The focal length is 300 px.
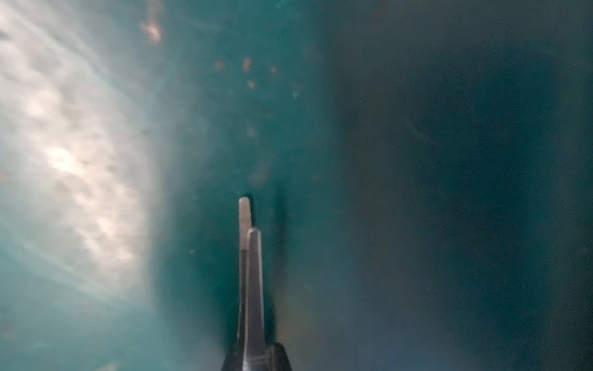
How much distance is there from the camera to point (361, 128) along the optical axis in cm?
8.3

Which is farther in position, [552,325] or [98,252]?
[552,325]

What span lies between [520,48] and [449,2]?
0.024 m

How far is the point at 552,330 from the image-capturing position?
0.422 feet

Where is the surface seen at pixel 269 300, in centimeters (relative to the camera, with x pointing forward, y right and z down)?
(9.3, -0.9, 3.4)

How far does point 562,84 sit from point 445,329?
7.9 cm

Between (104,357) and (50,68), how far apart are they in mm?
79

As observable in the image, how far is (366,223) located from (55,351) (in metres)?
0.101

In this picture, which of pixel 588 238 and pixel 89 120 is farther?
pixel 588 238

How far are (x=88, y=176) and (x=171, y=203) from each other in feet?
0.070

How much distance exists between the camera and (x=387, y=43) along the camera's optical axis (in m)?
0.078

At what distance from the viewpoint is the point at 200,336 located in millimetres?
91

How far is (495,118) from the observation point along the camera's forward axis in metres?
0.093

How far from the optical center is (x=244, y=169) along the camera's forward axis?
0.078m

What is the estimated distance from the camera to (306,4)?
70 millimetres

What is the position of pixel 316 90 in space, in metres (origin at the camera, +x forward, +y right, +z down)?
(0.077, 0.004, -0.022)

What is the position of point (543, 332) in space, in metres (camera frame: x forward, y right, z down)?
(0.128, 0.090, 0.052)

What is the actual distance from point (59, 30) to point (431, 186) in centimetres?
10.1

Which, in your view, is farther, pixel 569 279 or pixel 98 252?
pixel 569 279

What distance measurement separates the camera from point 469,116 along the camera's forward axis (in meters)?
0.090

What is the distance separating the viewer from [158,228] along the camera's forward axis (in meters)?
0.076
